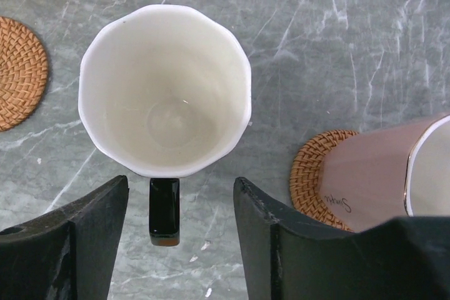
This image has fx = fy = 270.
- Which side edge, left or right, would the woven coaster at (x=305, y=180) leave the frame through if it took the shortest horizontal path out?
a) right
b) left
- a
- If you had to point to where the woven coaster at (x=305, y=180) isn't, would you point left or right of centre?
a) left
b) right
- a
